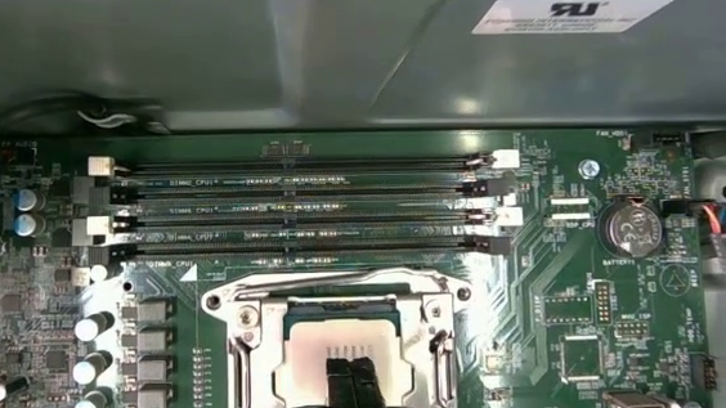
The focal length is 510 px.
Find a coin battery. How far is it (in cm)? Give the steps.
Position in the image: (630, 228)
Edge pixels: (596, 227), (662, 227)
Size in the image = 662 - 596 = 66 px
Real size ≈ 2.4 cm
Depth = focal length × real size / size in the image = 510 × 2.4 / 66 = 18.5 cm
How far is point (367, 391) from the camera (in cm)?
13.1
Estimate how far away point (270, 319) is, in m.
0.18
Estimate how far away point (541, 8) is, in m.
0.09
